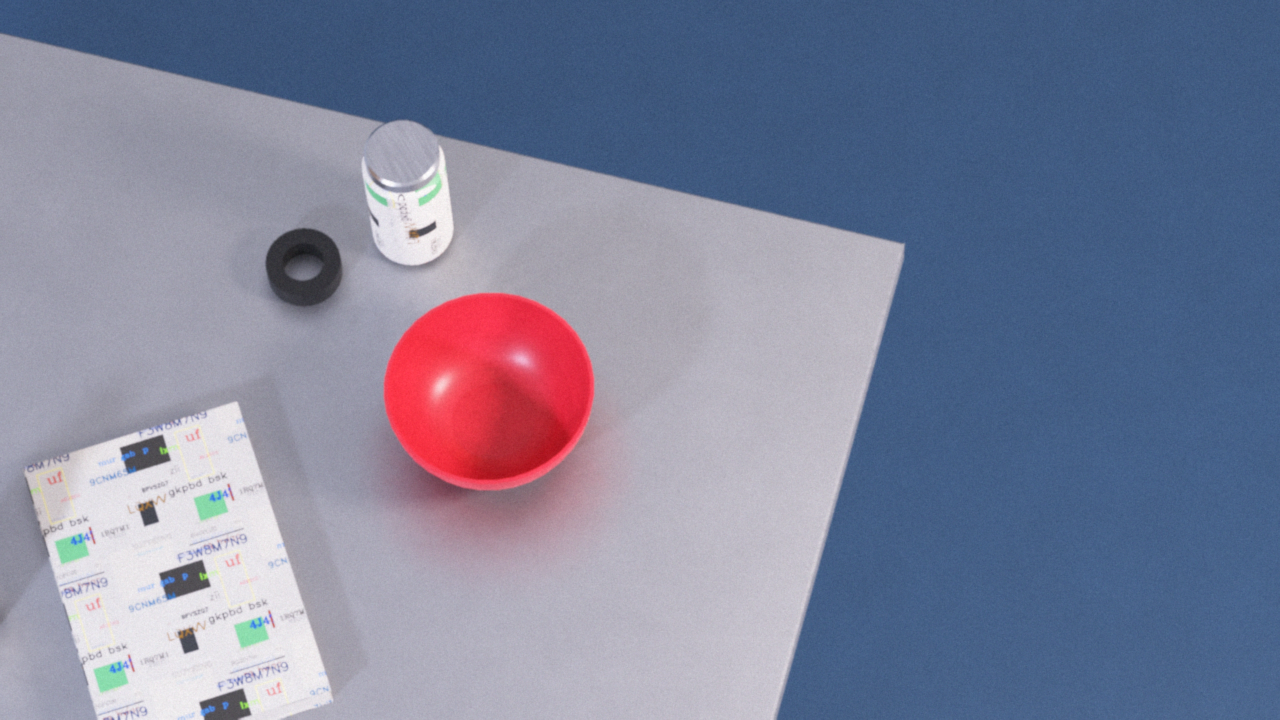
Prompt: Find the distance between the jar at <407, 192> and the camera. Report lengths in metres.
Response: Approximately 3.35m.

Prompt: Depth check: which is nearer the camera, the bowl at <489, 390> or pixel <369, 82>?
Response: The bowl at <489, 390>.

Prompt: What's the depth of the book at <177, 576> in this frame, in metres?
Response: Approximately 3.33m.

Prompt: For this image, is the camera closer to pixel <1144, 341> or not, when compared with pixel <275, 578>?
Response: No.

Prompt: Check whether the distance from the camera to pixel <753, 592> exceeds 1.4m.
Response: Yes.

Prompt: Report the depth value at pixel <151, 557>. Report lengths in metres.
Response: Approximately 3.34m.

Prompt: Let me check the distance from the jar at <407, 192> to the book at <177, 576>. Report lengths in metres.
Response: Approximately 0.33m.

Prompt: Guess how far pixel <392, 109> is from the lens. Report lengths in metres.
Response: Approximately 4.52m.

